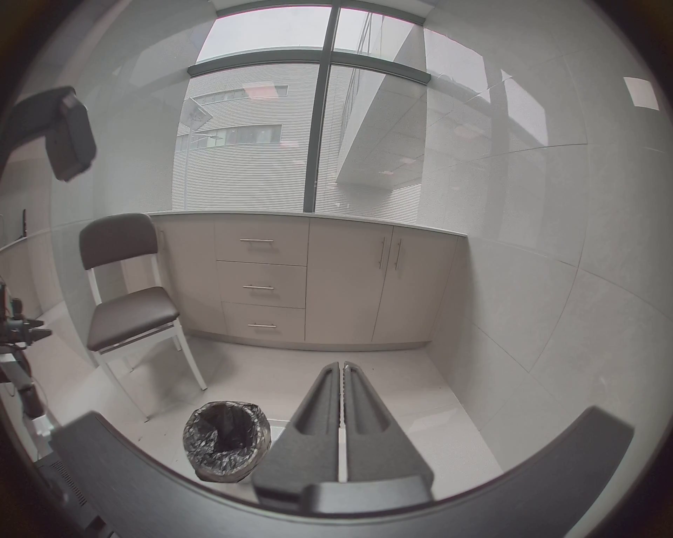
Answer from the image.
Q1. Who's farther from the camera here, the point at (203,280) or the point at (257,184)?
A1. Given the point at (203,280) and the point at (257,184), the farther one from the lens is the point at (257,184).

Q2. The point at (284,392) — depth (inches)?
A2. The distance from the camera to the point at (284,392) is 29.3 inches.

Q3. distance from camera to the point at (312,318) (inches)?
A3. In camera coordinates, the point at (312,318) has a depth of 35.8 inches.

